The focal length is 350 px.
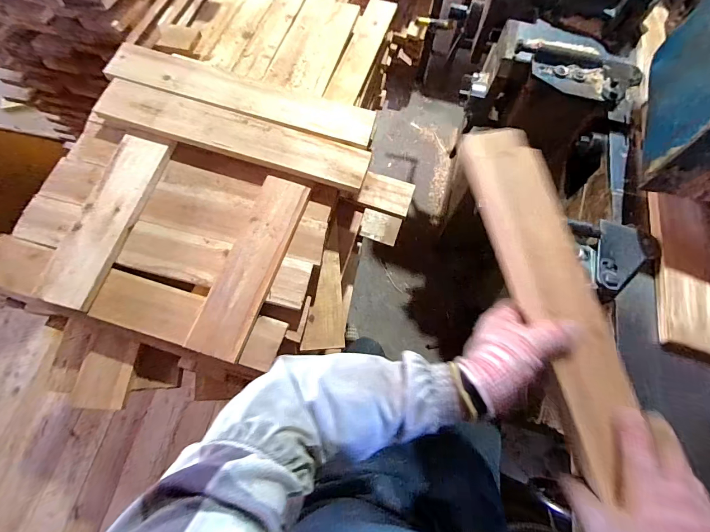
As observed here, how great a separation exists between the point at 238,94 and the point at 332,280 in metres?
0.390

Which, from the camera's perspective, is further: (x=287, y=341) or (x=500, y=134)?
(x=287, y=341)

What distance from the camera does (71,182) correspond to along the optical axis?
0.587 m

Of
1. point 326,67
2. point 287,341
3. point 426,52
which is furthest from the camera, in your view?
point 426,52

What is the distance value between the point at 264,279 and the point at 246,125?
0.289 meters

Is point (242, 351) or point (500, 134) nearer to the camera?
point (500, 134)

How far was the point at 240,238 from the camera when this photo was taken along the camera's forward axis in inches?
22.96

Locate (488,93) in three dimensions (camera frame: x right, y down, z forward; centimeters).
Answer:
(31.9, -41.3, 82.7)

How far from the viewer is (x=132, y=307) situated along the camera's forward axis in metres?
0.542

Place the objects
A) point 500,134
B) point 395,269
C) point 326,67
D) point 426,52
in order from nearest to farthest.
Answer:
point 500,134, point 326,67, point 395,269, point 426,52

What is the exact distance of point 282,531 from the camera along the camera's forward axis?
226 mm

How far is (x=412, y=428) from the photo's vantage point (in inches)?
13.87

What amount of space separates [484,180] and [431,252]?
1.041 meters

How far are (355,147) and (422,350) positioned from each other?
0.935 metres

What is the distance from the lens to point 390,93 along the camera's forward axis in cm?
192.3

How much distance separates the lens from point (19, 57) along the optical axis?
88.2 cm

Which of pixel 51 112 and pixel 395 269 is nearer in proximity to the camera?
pixel 51 112

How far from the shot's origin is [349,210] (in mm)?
742

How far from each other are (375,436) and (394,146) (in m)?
1.639

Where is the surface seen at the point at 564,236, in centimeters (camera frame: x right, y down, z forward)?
(25.4, -3.6, 41.9)

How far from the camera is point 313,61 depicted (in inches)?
36.55

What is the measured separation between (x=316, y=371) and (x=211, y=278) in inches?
11.76

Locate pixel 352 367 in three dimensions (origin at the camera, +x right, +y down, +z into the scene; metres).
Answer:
(-0.003, 0.109, 0.368)
